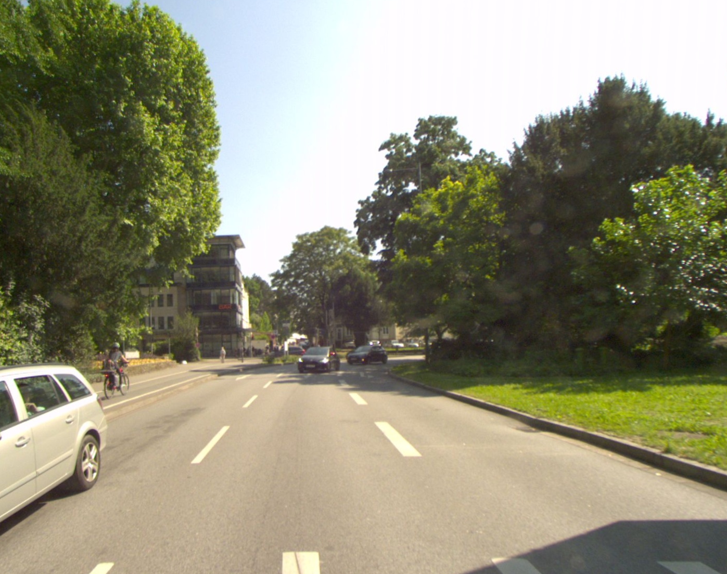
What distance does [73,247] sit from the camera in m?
16.0

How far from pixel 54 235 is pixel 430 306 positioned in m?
19.2

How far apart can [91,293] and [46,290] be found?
3413 millimetres

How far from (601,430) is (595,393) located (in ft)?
14.1

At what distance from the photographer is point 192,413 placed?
11675 millimetres

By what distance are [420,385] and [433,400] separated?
3.68m

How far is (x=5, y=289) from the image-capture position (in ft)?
51.5

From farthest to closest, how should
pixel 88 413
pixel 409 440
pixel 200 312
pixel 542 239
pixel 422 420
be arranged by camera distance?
1. pixel 200 312
2. pixel 542 239
3. pixel 422 420
4. pixel 409 440
5. pixel 88 413

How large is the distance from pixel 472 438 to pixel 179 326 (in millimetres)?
65359

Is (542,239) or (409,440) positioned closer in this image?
(409,440)

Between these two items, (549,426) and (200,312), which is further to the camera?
(200,312)

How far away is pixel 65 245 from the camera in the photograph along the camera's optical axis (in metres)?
16.2

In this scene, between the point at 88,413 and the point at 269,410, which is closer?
the point at 88,413

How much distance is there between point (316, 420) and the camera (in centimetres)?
1007

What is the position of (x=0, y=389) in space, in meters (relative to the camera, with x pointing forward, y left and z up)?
(3.92, 3.39, -0.93)

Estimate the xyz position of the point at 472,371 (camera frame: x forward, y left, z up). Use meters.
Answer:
(18.49, -4.00, -3.27)

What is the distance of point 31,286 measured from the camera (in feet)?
55.5

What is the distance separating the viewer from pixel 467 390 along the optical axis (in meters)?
14.6

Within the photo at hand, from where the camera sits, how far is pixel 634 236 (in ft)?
53.4

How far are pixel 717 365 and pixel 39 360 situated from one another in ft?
77.0

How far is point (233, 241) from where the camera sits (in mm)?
69766

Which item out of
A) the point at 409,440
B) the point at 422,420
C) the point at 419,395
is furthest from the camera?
the point at 419,395

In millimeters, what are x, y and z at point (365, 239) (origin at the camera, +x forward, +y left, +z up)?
(37978, 168, 3535)
